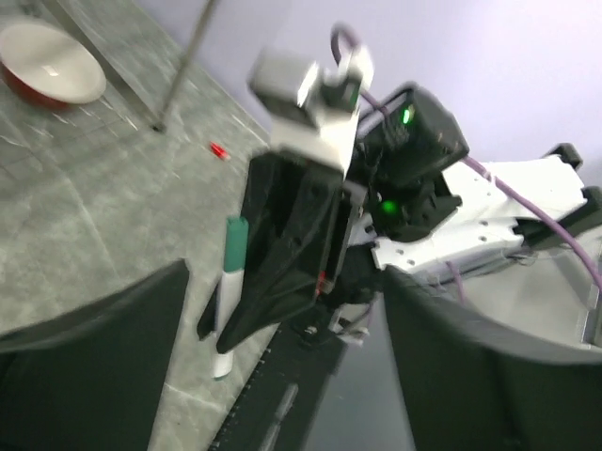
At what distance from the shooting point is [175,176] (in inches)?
23.61

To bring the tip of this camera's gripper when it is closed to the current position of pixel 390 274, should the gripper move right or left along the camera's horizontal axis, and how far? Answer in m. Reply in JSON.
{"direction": "right", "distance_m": 0.040}

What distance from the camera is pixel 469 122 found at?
687 mm

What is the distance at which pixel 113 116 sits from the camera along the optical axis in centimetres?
57.6

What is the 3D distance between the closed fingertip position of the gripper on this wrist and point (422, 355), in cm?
6.5

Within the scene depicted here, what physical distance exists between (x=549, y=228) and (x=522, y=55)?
13.04 inches

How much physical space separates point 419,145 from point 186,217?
410 millimetres

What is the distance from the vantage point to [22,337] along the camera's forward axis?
0.242 ft

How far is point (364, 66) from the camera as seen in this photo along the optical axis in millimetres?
214

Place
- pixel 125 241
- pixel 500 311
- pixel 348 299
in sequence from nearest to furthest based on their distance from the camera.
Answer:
pixel 125 241, pixel 348 299, pixel 500 311

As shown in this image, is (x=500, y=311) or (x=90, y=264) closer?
(x=90, y=264)

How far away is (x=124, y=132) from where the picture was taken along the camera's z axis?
0.579 metres

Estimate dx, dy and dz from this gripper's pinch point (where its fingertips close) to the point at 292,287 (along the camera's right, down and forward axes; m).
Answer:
(0.001, 0.023, 0.103)

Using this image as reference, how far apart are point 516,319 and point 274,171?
1.006m

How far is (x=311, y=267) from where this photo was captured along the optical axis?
25.5 centimetres

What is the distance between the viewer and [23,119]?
1.620 feet

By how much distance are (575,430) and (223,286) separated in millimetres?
192

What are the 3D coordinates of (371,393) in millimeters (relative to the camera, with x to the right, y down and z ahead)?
(122, 282, 625)

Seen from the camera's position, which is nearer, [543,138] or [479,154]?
[543,138]

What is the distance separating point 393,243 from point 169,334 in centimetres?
44.7

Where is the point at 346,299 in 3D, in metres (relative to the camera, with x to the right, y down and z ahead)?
(0.075, 0.115, 0.594)

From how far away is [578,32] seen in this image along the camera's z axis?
556 millimetres

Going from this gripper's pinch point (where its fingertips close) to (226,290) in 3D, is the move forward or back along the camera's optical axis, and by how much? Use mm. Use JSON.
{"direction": "forward", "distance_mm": 74}

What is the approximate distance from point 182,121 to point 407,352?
0.646m

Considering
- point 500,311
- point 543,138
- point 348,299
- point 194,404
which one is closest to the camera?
point 194,404

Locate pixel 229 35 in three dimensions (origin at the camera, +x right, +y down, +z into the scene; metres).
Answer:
(-0.146, -0.398, 0.755)

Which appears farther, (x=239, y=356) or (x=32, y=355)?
(x=239, y=356)
